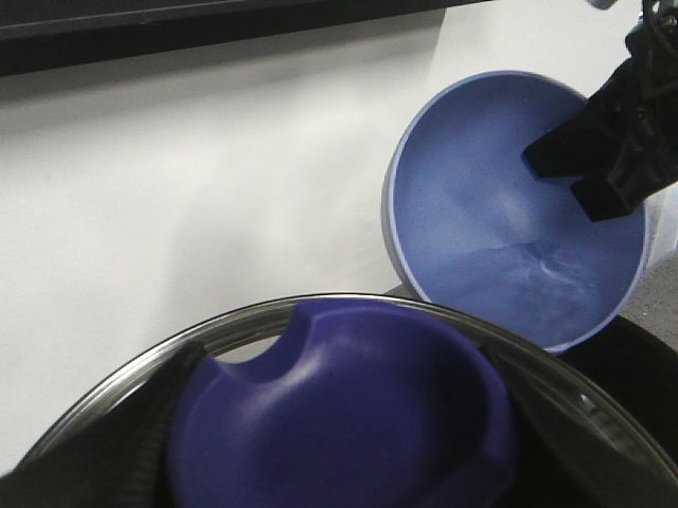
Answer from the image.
[request] Figure out whether the spot at (277, 285) or the spot at (386, 397) is nearer the camera.
[reply] Closer: the spot at (386, 397)
[request] Figure out whether the spot at (366, 328) or the spot at (509, 213) is nearer the camera.
[reply] Closer: the spot at (366, 328)
[request] Figure out whether the spot at (51, 421) or the spot at (274, 456) is nearer the camera.
[reply] Closer: the spot at (274, 456)
[request] Compute the norm of the vector from the spot at (366, 328) to the spot at (509, 213).
[reply] My estimate is 26 centimetres.
[request] Does the spot at (243, 197) lie beyond 100 centimetres of the camera?
[reply] no
[request] how far away is the spot at (274, 456) from the spot at (386, 397)
[reply] Close to 2 centimetres.
